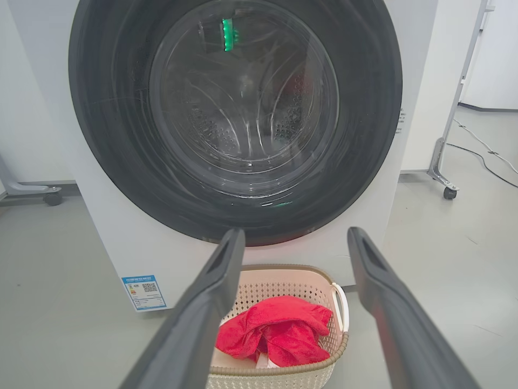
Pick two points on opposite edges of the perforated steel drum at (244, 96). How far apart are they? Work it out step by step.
Actual span ≈ 29.2 cm
Endpoints: (156, 54), (330, 138)
Apparent span = √((330 − 156)² + (138 − 54)²) = 193 px
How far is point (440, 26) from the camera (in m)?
0.927
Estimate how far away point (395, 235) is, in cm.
88.0
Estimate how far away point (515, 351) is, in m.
0.533
